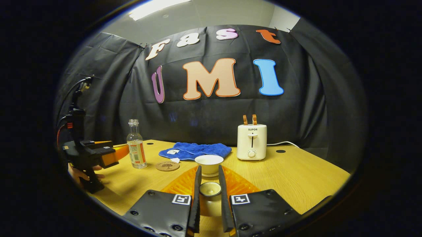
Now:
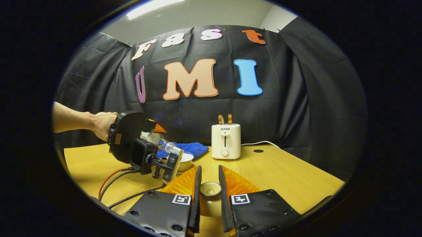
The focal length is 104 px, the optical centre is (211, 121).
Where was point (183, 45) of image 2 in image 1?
[199, 45]
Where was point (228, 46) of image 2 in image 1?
[245, 46]
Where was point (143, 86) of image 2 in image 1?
[161, 86]
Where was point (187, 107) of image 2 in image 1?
[208, 107]
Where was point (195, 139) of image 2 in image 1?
[216, 140]
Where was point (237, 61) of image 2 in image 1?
[257, 60]
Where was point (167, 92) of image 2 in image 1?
[188, 92]
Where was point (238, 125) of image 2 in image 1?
[264, 126]
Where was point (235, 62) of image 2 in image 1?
[255, 61]
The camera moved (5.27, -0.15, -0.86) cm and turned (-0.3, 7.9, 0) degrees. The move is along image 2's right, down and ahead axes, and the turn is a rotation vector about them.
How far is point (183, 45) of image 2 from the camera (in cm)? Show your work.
In image 1: (199, 45)
Lens distortion: too large to triangulate
Estimated depth ≈ 63.7 cm
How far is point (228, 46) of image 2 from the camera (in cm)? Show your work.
In image 1: (245, 46)
Lens distortion: too large to triangulate
Estimated depth ≈ 59.9 cm
